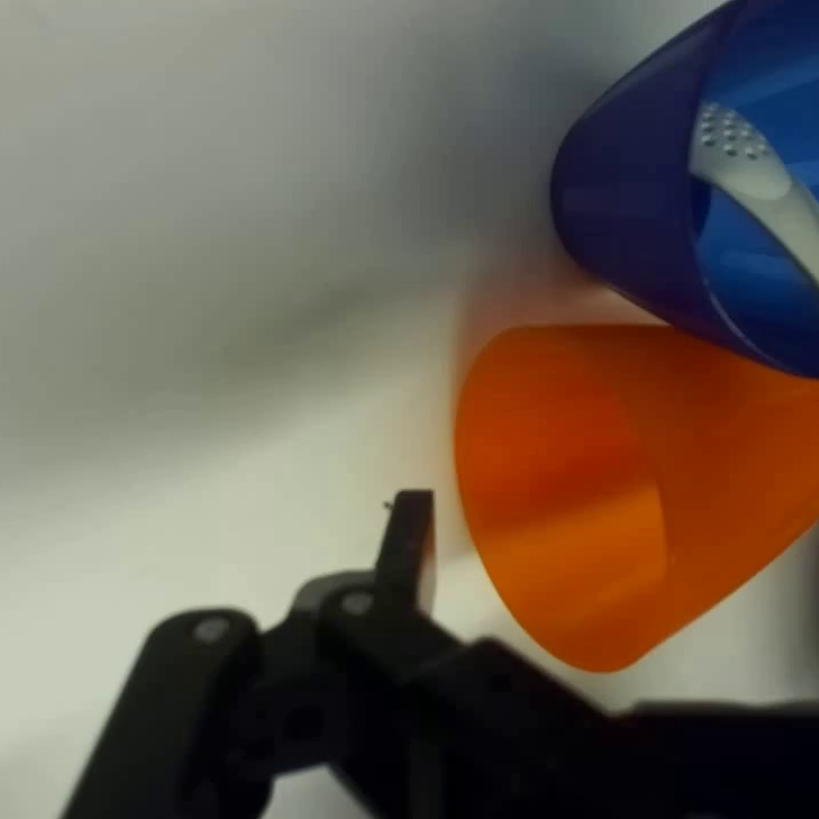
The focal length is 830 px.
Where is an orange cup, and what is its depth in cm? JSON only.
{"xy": [656, 456], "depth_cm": 16.5}
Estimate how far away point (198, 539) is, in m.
0.20
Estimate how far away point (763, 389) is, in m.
0.18
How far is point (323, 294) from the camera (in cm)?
20.0
